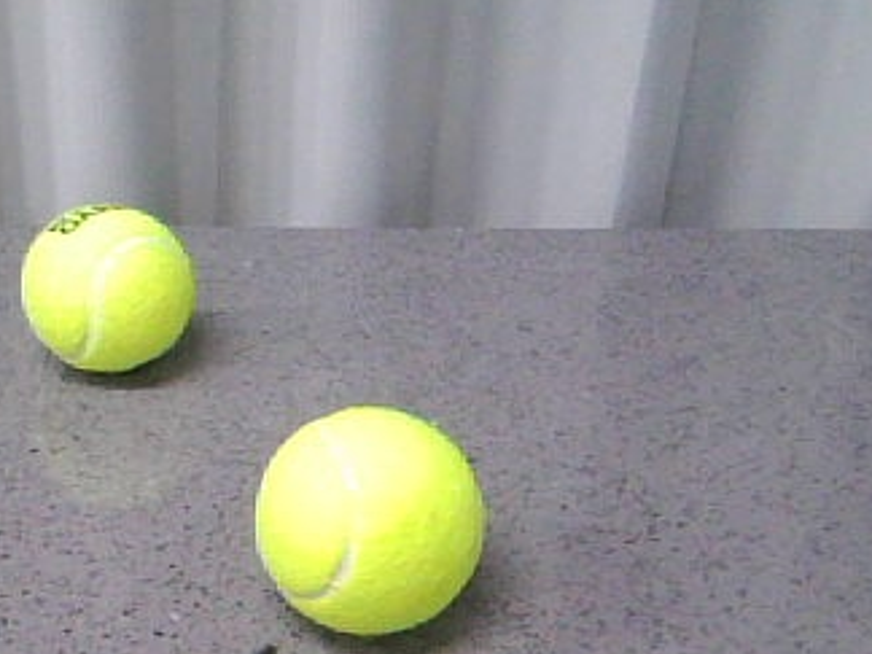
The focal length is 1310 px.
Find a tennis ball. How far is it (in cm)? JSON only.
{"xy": [370, 499], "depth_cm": 36.4}
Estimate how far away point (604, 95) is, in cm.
65.5
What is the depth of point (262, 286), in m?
0.622
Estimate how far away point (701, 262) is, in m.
0.649
